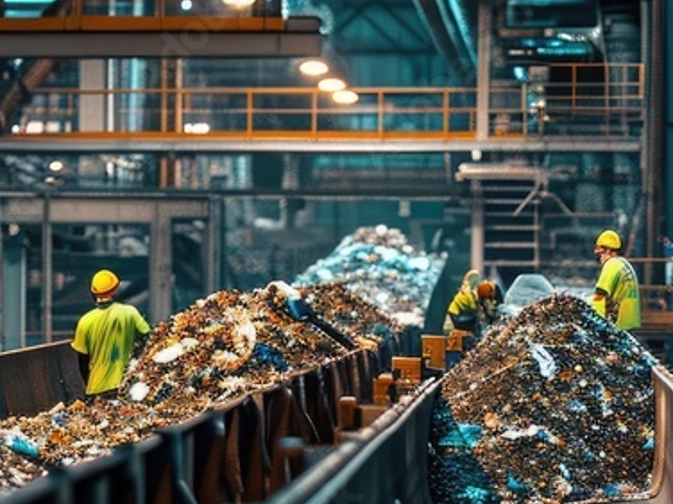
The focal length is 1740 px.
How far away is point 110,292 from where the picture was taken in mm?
12223

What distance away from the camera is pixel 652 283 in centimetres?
2490

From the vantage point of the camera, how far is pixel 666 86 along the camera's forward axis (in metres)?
23.7

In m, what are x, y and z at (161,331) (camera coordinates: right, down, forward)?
(-1.26, 0.58, 12.54)

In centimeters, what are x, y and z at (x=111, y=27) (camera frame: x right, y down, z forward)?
(-245, -245, 1905)

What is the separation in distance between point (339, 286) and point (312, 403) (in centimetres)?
794

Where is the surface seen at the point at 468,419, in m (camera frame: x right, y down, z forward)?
(0.84, 1.07, 11.07)

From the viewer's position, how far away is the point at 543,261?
29.5 m

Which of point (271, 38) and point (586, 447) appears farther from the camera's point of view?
point (271, 38)

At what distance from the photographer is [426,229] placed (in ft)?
144

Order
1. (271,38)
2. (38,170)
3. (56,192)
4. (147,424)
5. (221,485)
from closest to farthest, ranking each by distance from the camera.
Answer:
(221,485)
(147,424)
(271,38)
(56,192)
(38,170)

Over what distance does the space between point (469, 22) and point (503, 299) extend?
8612 millimetres

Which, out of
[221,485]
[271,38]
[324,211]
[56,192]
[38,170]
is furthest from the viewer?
[324,211]

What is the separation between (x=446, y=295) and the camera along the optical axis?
33.5m

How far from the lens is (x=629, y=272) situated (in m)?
14.9

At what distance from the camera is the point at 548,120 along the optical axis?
3180 centimetres

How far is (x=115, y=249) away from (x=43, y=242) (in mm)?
7317

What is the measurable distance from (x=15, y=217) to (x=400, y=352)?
11.4 metres

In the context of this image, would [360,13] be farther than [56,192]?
Yes

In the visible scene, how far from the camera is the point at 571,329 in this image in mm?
11740

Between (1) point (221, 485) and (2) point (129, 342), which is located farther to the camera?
(2) point (129, 342)

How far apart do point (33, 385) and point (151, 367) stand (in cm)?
333

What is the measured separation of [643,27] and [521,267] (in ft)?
16.3
